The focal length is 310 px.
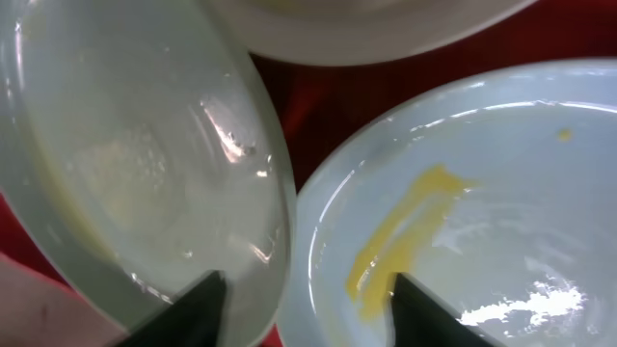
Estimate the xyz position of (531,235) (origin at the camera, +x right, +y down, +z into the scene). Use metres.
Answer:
(0.084, 0.024, 0.115)

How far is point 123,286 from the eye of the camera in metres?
0.188

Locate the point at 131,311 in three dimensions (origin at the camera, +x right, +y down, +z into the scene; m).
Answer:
(-0.104, 0.083, 0.184)

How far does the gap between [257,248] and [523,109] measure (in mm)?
119

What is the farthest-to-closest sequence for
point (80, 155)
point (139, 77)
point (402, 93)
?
point (80, 155) → point (139, 77) → point (402, 93)

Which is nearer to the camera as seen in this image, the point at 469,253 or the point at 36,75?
the point at 469,253

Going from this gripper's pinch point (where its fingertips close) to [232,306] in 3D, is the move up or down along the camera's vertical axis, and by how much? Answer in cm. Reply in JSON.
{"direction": "down", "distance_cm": 3.7}

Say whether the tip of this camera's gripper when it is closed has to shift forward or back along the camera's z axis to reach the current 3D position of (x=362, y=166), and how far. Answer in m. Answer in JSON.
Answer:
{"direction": "forward", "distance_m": 0.025}

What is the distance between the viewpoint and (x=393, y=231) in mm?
131

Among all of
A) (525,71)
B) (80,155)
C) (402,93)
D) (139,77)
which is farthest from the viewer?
(80,155)

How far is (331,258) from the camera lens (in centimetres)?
14.2

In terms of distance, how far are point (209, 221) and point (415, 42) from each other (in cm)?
12.2

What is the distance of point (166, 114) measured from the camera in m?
0.147

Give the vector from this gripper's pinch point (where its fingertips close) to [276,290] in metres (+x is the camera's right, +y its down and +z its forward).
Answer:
(-0.014, 0.022, 0.055)

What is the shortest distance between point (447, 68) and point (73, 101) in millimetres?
177

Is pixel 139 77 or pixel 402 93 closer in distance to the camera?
pixel 402 93

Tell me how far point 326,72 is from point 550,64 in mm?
70

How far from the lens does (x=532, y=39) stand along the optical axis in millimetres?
99

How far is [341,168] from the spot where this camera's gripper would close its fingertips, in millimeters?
46

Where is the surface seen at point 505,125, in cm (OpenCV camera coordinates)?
(6.6, -1.5, 10.3)

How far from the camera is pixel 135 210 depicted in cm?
17.3

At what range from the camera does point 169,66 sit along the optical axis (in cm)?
13.6

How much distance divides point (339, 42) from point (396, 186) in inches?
2.28

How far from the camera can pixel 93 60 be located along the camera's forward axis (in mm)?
146

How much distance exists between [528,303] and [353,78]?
11.4cm

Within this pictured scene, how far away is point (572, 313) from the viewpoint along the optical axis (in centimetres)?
12.0

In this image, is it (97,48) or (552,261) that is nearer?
(552,261)
